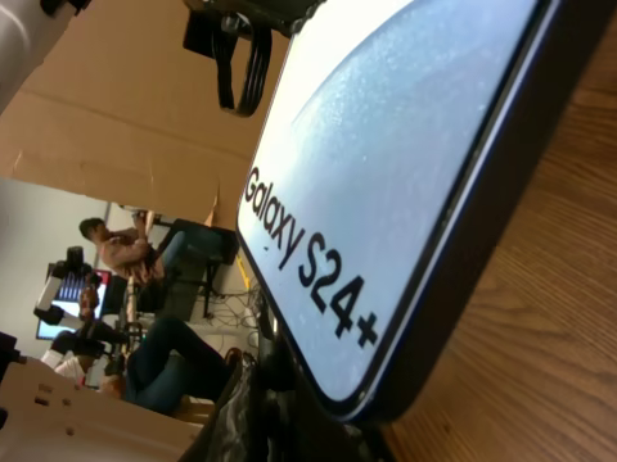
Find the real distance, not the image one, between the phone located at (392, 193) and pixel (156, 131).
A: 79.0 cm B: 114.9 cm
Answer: A
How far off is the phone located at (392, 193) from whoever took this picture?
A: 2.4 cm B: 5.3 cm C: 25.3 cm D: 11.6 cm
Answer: B
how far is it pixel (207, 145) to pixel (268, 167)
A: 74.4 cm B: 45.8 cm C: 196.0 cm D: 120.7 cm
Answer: A
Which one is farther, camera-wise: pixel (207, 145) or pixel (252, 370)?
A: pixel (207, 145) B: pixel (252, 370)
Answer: A
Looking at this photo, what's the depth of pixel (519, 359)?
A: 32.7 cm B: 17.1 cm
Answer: A
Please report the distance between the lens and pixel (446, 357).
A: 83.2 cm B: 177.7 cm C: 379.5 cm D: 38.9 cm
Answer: D
